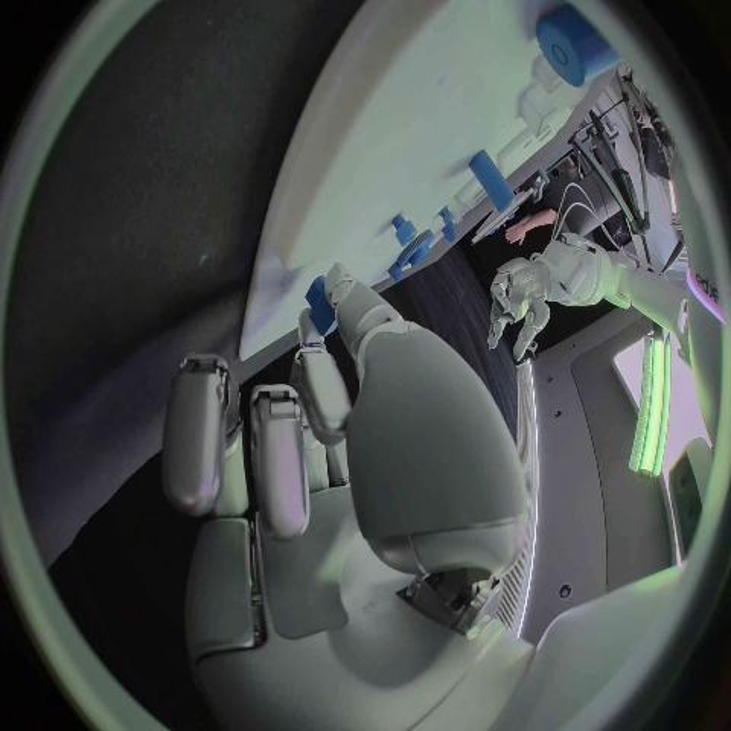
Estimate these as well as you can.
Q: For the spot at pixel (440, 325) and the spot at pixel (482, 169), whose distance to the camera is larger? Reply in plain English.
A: The more distant is the spot at pixel (440, 325).
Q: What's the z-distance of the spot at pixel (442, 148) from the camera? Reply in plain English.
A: It's about 7.5 cm away.
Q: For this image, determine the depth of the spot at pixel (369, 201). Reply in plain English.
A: The depth is 8.3 cm.
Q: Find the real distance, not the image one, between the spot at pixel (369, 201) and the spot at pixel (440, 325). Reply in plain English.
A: They're about 135.7 cm apart.
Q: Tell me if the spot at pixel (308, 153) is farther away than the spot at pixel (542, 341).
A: No.
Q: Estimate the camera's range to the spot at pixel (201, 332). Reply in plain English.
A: About 10.0 cm.
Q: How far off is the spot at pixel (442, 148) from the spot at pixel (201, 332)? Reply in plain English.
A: Looks like 15.4 cm.
